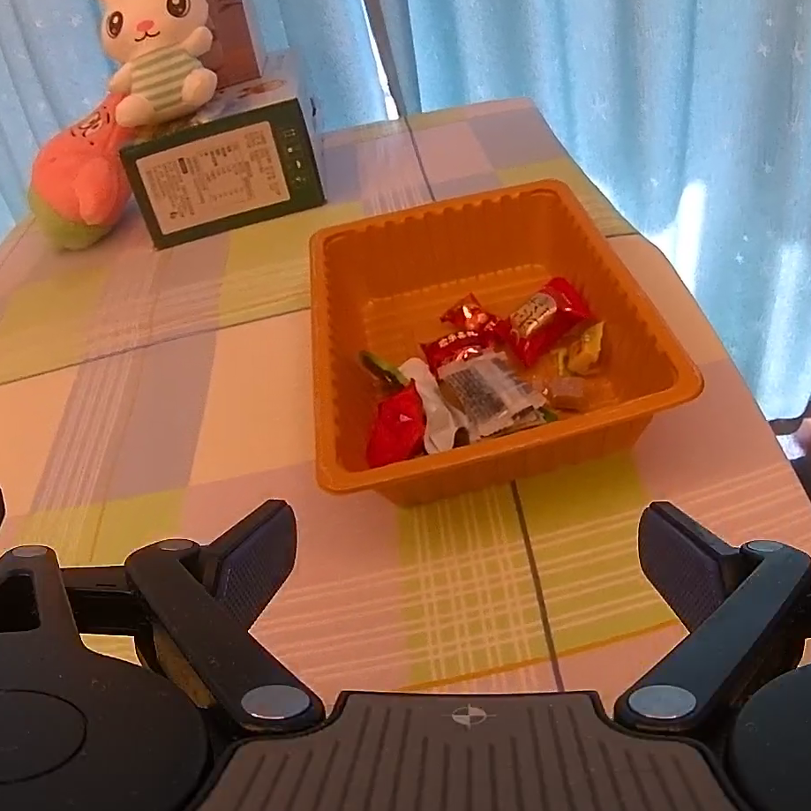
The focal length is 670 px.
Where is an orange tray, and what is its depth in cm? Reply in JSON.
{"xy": [388, 274], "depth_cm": 54.2}
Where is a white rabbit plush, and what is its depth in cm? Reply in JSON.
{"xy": [153, 27], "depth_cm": 56.5}
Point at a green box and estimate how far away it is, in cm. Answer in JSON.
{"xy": [241, 163], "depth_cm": 64.1}
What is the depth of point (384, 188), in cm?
70.6
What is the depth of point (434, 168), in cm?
72.5
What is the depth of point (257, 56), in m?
0.697
